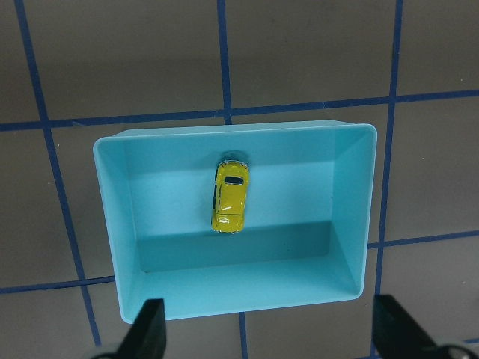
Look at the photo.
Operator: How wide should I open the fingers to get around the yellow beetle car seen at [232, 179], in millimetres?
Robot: 45 mm.
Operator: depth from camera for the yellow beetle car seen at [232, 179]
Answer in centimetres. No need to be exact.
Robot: 47 cm.
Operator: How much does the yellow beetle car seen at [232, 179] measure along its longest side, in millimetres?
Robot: 108 mm.
